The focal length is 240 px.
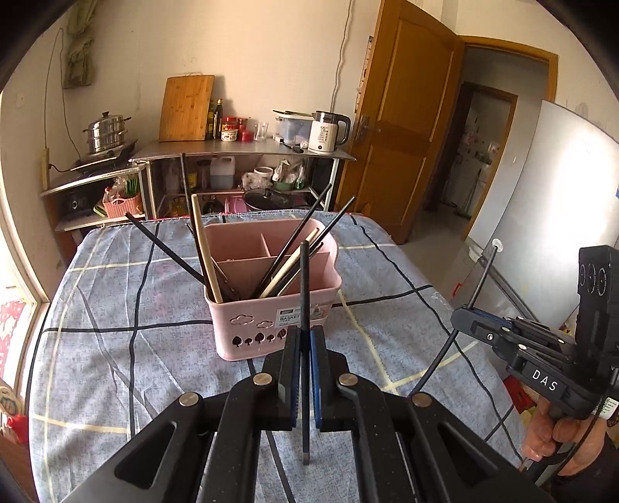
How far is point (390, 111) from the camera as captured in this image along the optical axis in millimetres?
1167

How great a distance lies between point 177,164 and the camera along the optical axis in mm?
1193

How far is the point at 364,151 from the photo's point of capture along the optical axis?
1322mm

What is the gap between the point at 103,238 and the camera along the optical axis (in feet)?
1.300

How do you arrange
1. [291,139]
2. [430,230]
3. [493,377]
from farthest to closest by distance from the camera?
[430,230], [291,139], [493,377]

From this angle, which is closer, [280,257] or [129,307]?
[280,257]

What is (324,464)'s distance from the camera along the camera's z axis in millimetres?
195

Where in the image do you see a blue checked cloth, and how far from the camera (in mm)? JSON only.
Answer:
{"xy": [116, 301], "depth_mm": 295}

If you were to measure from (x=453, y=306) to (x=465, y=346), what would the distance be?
0.793 m

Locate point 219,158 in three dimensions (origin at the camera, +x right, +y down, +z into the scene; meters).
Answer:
(-0.540, -0.695, 1.283)

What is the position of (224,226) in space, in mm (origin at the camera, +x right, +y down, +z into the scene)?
(-95, -51, 262)

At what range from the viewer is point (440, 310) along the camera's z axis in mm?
405

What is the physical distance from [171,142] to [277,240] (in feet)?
4.466

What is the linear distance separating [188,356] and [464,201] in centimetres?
414.5

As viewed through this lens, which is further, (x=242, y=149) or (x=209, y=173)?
(x=209, y=173)

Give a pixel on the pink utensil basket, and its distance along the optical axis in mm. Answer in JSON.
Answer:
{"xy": [271, 309], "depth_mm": 242}

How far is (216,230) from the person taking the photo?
258mm

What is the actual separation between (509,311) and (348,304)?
0.802m

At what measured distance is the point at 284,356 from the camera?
0.096 m
